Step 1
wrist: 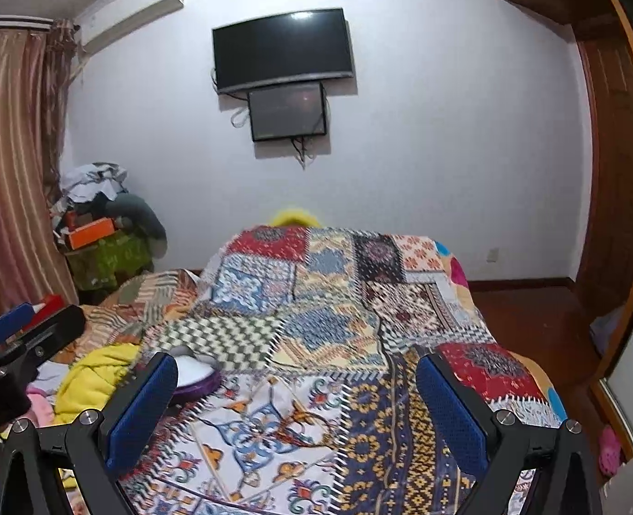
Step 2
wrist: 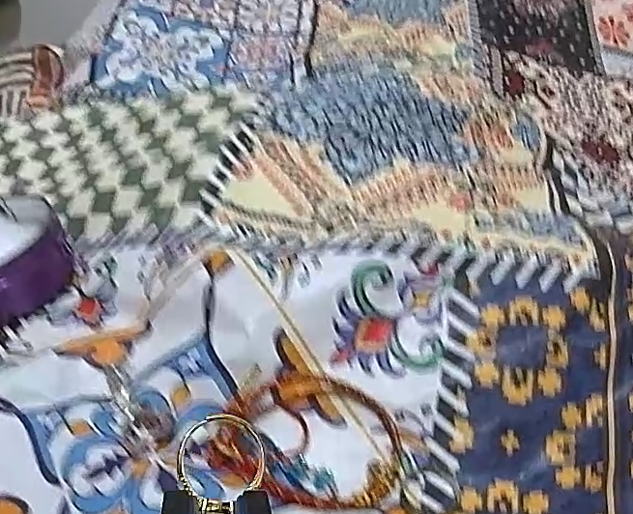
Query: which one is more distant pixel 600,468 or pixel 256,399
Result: Pixel 256,399.
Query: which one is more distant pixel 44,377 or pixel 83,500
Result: Pixel 44,377.
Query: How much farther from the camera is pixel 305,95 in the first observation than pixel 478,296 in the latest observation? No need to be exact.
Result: 3 feet.
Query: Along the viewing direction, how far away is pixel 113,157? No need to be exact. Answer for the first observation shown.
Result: Around 5 feet.
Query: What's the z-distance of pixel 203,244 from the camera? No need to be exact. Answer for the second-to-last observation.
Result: Around 6 feet.
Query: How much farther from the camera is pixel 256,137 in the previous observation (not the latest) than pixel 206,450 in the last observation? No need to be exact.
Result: 4 feet.
